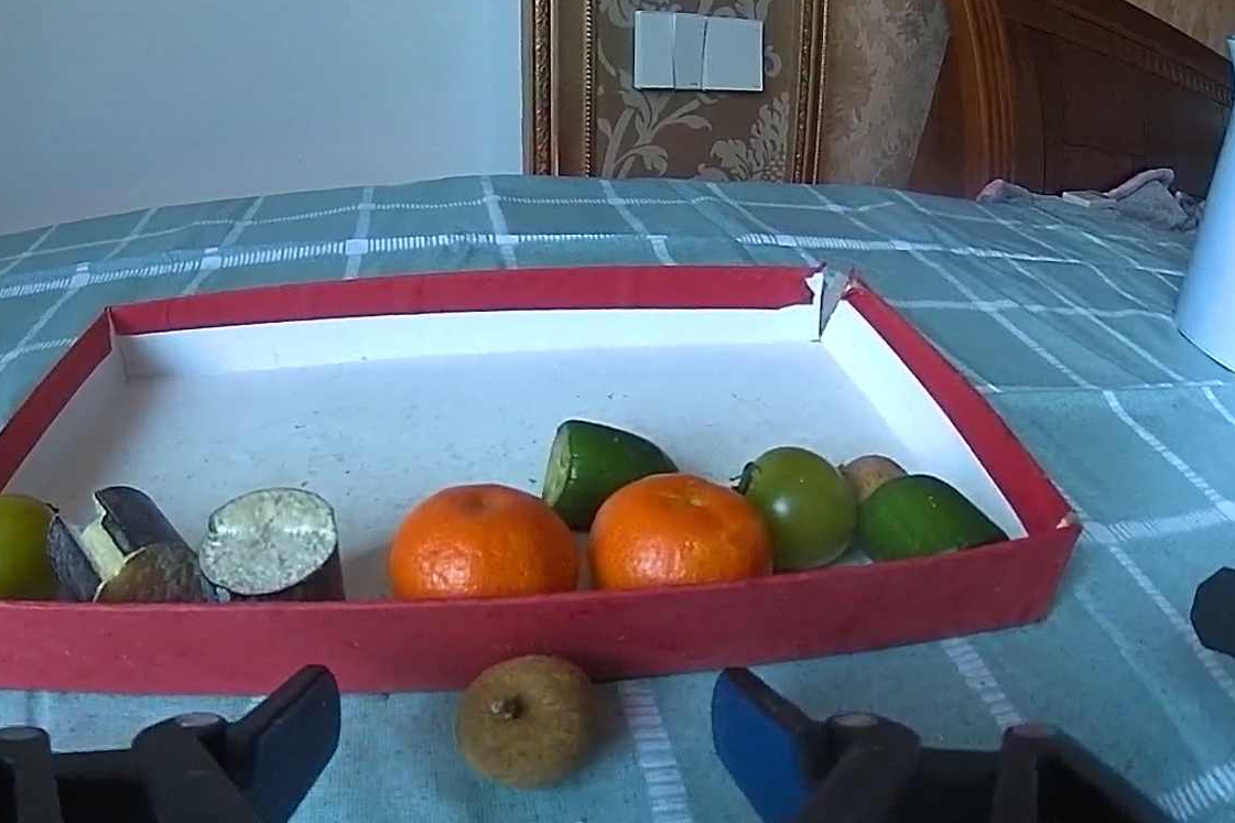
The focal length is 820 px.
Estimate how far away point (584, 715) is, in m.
0.159
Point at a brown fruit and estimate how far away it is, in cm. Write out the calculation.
Location: (526, 719)
Opposite edges: (456, 729), (595, 715)
Span in the image = √((595 - 456)² + (729 - 715)²) = 140 px
Physical span ≈ 2.8 cm
Depth = focal length · physical span / span in the image = 820 · 2.8 / 140 = 16.4 cm
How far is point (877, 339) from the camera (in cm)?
31.2
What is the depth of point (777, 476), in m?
0.215
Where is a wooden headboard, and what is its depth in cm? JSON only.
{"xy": [1063, 88], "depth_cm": 100.3}
